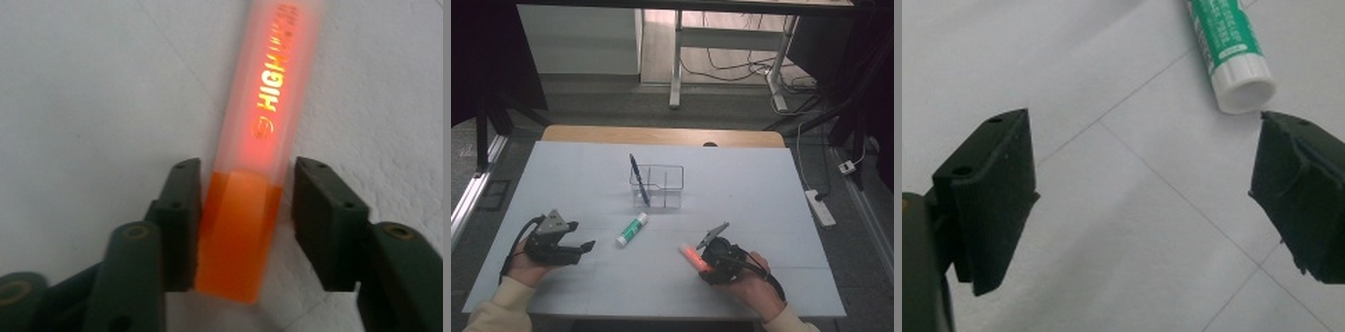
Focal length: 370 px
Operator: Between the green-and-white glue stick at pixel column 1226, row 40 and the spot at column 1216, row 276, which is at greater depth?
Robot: The green-and-white glue stick at pixel column 1226, row 40.
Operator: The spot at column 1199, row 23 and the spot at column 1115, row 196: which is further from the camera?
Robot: The spot at column 1199, row 23.
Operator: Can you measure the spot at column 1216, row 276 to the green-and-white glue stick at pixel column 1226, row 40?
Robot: Approx. 10.2 centimetres.
